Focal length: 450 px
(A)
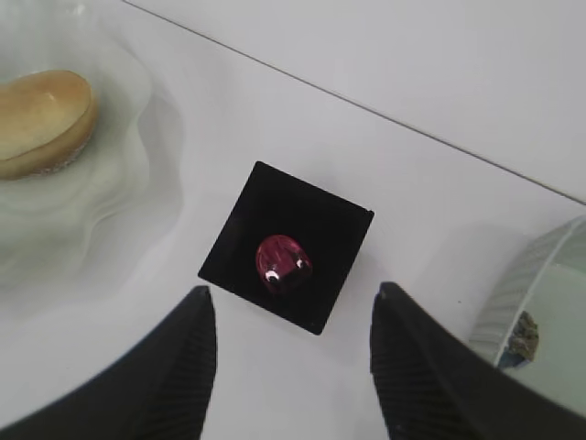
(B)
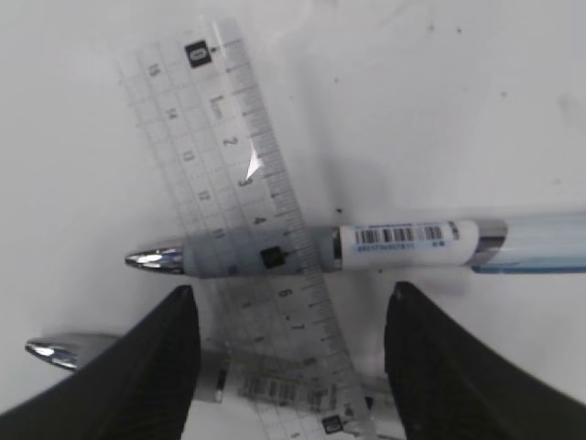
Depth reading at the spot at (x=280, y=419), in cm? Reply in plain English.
The camera's distance to the spot at (x=280, y=419) comes out to 12.3cm.

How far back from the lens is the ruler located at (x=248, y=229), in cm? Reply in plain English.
The depth of the ruler located at (x=248, y=229) is 11.1cm.

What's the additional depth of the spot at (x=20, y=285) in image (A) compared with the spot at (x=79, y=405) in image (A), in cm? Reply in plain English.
Measured from the camera, the spot at (x=20, y=285) in image (A) sits behind the spot at (x=79, y=405) in image (A) by 27.9cm.

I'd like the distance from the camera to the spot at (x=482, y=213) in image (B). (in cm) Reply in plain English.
The picture puts the spot at (x=482, y=213) in image (B) at a depth of 11.9cm.

